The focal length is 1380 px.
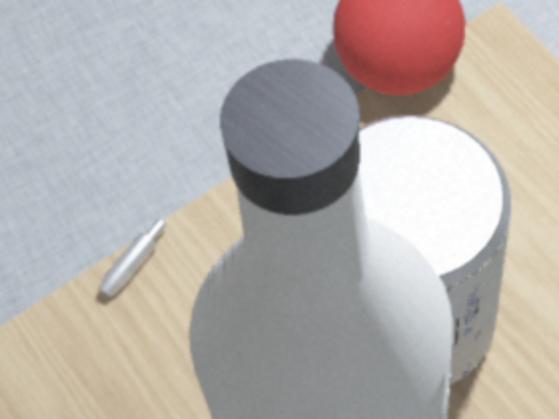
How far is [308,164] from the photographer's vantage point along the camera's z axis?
290 millimetres

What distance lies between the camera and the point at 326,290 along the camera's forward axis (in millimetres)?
338

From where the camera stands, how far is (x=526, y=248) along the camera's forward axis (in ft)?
1.994

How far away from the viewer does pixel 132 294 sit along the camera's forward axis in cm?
61.4

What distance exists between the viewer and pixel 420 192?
50.1cm
